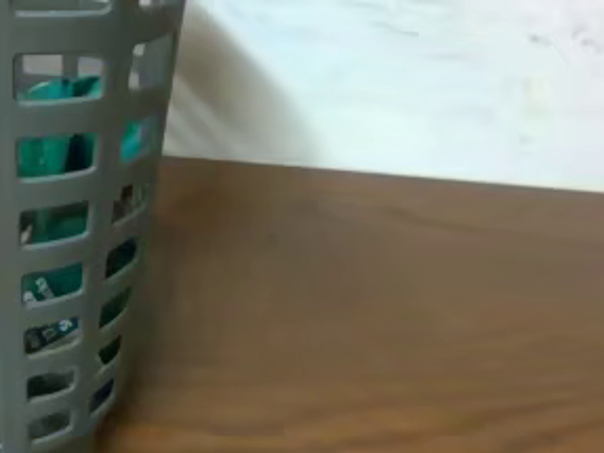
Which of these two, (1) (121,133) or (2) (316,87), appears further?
(2) (316,87)

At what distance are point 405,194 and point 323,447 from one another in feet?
1.053

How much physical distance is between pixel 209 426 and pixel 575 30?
46.6 cm

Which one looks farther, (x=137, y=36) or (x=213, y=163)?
(x=213, y=163)

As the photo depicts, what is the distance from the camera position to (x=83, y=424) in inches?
10.23

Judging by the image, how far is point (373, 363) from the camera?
0.397 meters

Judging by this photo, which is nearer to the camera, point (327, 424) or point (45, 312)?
point (45, 312)

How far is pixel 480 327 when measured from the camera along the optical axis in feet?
1.473

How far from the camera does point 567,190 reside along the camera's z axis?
0.676 meters

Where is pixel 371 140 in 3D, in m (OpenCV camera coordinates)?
(0.060, -0.077, 0.635)

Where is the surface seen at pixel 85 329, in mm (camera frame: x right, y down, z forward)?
(-75, 36, 229)

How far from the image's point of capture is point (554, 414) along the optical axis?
0.385m

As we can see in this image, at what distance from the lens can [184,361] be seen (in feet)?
1.213

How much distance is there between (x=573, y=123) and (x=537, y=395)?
0.331 metres

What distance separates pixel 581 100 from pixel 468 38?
121 mm

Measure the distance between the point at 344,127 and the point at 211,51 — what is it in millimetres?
135

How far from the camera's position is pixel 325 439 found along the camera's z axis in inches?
13.25

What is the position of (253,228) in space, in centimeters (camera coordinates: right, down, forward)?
(-3.8, 0.2, 51.7)

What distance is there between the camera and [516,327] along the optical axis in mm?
456

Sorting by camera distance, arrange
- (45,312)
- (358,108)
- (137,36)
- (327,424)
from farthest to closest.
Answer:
(358,108) > (327,424) > (45,312) > (137,36)

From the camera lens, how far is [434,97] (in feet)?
2.045

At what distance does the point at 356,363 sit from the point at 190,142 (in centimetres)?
30.1

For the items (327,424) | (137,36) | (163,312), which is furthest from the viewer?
(163,312)
